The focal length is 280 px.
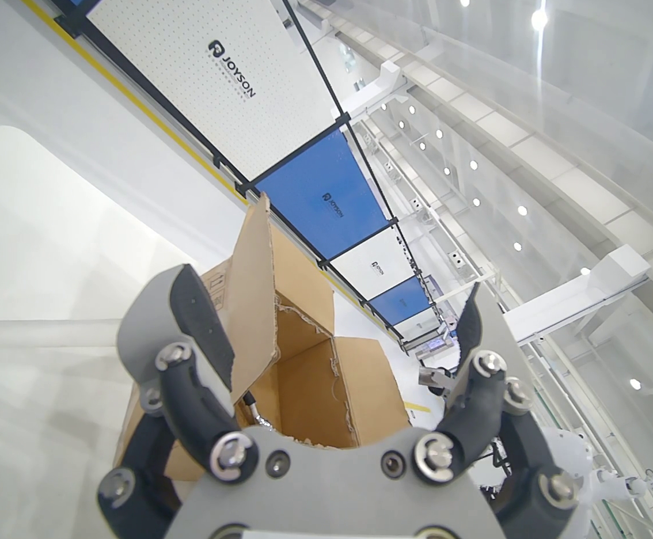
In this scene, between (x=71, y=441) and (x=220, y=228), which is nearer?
(x=71, y=441)

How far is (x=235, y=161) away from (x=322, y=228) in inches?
46.02

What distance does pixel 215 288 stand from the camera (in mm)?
378

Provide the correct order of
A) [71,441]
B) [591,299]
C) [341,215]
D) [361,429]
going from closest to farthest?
[71,441] → [361,429] → [341,215] → [591,299]

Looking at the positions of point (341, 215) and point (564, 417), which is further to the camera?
point (564, 417)

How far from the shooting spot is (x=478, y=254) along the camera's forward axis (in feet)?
25.87

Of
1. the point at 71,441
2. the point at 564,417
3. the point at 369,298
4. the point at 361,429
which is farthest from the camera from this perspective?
the point at 564,417

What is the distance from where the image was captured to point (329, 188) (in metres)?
2.75

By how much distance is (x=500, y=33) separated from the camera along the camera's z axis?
5.90 metres

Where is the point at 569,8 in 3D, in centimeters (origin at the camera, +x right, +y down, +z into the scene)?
(455.3, -492.6, 436.6)

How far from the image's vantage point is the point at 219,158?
7.476ft

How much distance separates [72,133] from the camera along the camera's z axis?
3.977ft

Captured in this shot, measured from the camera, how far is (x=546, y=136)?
6520 mm

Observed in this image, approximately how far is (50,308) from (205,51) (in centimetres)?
209.4

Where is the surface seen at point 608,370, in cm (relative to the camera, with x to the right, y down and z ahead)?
(751.1, 270.7, 653.7)

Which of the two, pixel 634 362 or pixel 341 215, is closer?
pixel 341 215

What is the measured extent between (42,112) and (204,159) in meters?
1.15

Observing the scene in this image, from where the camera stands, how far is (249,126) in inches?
84.74

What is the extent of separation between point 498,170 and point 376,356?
899.2 cm

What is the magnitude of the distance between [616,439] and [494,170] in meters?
7.65

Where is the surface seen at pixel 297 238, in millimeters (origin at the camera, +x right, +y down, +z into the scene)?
(-324, -352, 3156)

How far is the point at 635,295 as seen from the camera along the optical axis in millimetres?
5272

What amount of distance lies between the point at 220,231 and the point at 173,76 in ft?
3.48
